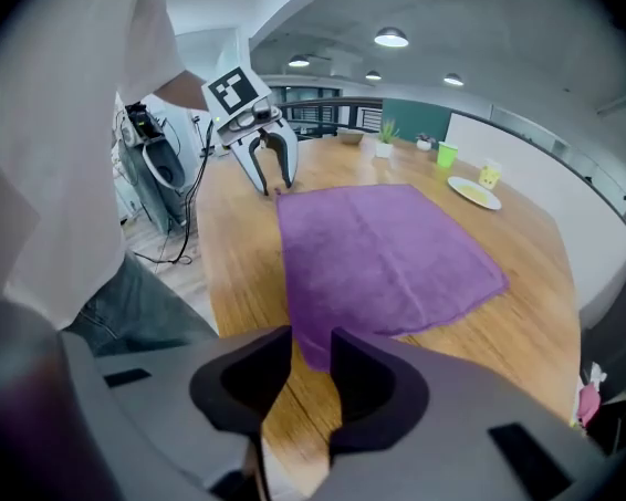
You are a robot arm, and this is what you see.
What distance separates the surface at 327,174 from the camera in centimeters? Roughly is fine.
Answer:
around 37 cm
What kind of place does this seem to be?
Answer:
An indoor room, like an office or lab
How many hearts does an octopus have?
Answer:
An octopus has three hearts.
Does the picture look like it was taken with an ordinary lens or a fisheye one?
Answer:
A fisheye lens
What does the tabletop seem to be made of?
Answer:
It seems to be made of wood, or something with a wood-grain finish.
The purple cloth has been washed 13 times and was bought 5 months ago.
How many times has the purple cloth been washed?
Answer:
The purple cloth has been washed 13 times.
